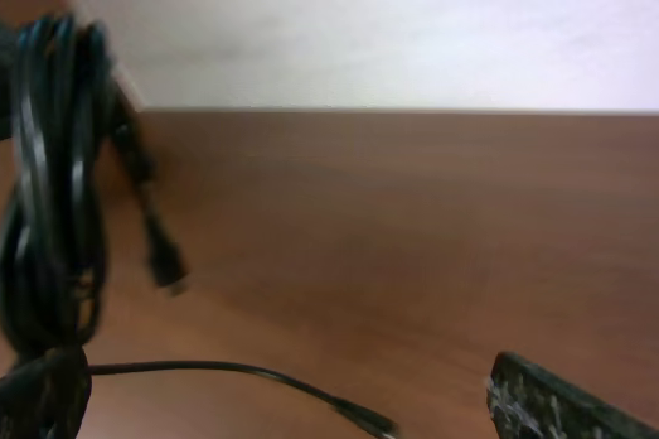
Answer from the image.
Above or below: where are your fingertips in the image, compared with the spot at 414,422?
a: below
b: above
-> b
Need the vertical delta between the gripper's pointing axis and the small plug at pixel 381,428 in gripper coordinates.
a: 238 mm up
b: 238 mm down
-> b
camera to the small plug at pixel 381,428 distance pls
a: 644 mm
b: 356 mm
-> b
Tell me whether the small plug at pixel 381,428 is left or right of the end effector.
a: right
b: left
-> a
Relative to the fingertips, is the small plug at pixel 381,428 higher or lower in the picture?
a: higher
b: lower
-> b
